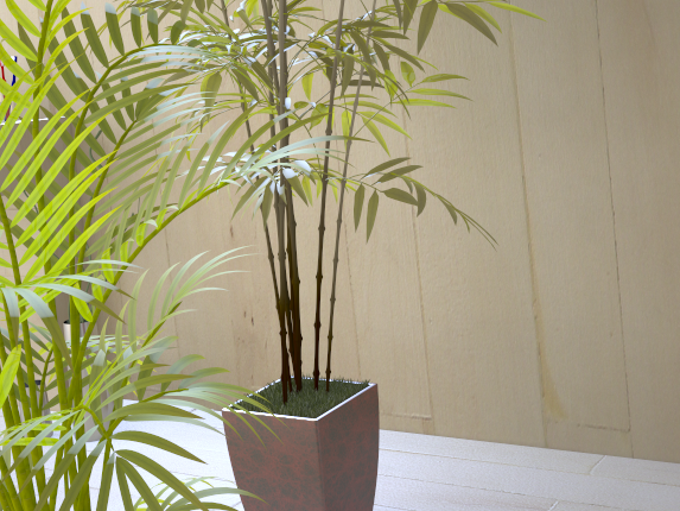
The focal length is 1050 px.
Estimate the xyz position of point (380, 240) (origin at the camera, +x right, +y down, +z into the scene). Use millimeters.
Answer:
(91, -34, 2365)

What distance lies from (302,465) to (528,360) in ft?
2.15

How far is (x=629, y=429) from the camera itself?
7.04 ft

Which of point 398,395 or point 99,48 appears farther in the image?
point 398,395

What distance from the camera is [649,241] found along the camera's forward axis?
6.70 ft

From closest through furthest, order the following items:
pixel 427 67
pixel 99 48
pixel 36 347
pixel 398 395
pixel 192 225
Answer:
pixel 99 48, pixel 427 67, pixel 398 395, pixel 192 225, pixel 36 347

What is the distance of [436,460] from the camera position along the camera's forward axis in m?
2.24

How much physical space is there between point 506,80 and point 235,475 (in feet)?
3.08

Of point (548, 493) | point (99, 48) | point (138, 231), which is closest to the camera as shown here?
point (138, 231)

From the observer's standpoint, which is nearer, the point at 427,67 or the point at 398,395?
the point at 427,67

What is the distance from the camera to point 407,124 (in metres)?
2.27

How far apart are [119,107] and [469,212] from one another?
1.09 metres

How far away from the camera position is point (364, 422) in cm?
187

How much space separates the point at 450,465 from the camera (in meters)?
2.21

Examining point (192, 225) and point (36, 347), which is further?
point (36, 347)

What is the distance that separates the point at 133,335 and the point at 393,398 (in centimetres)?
115

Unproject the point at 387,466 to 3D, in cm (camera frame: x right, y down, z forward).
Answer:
(10, 44, 224)

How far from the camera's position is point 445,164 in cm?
224

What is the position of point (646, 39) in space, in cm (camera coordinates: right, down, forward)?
(58, -41, 196)

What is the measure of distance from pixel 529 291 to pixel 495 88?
427mm

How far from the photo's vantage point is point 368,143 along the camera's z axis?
2330 mm

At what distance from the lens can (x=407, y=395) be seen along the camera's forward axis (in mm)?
2409

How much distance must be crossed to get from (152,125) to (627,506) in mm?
1116
